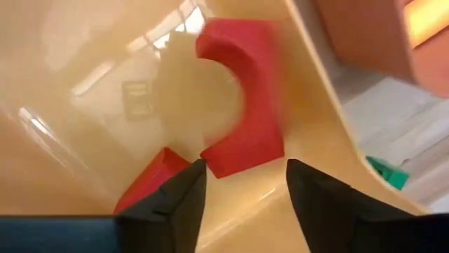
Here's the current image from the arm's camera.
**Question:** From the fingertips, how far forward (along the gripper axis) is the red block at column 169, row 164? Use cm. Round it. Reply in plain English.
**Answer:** The approach depth from the fingertips to the red block at column 169, row 164 is about 3 cm.

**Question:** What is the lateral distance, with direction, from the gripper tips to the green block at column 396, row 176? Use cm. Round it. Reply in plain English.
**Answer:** In the left-right direction, the green block at column 396, row 176 is displaced from the claw by 14 cm to the right.

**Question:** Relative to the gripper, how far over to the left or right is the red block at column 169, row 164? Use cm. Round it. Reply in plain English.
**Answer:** Measured left/right from the fingertips, the red block at column 169, row 164 sits 5 cm to the left.

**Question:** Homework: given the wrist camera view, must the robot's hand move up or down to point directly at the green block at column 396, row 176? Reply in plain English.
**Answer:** For the jaws to point directly at the green block at column 396, row 176, the camera frame direction is down.

